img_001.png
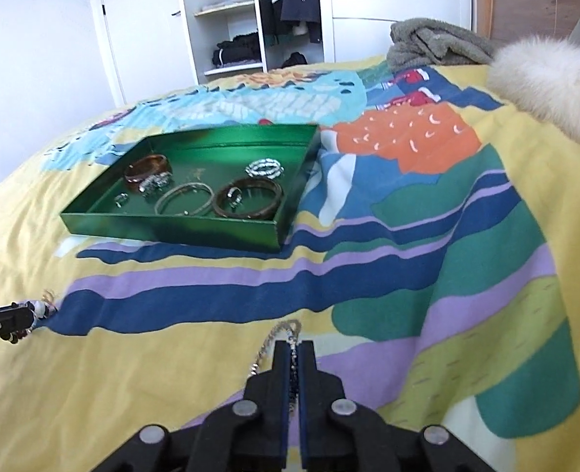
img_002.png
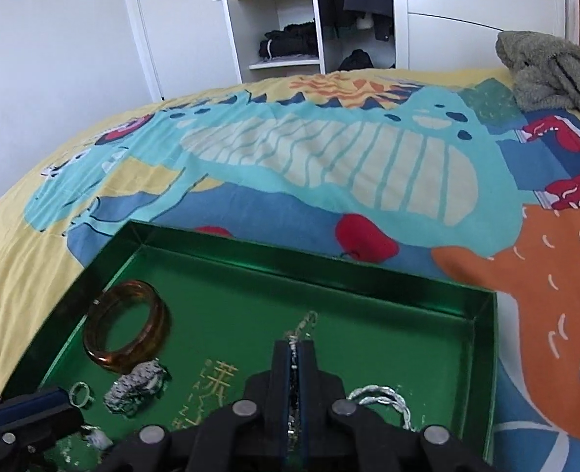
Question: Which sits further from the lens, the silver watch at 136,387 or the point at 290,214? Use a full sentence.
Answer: For the point at 290,214 versus the silver watch at 136,387, the deeper object is the point at 290,214.

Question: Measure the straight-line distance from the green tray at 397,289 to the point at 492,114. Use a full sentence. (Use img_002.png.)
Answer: The distance separating the green tray at 397,289 and the point at 492,114 is roughly 461 millimeters.

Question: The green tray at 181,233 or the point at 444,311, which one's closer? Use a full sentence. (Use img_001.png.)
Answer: The nearer to the camera, of the point at 444,311 and the green tray at 181,233, is the point at 444,311.

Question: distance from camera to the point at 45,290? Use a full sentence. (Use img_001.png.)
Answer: In camera coordinates, the point at 45,290 has a depth of 252 millimeters.

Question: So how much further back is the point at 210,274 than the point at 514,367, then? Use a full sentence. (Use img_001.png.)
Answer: Along the optical axis, the point at 210,274 lies beyond the point at 514,367 by 136 millimeters.

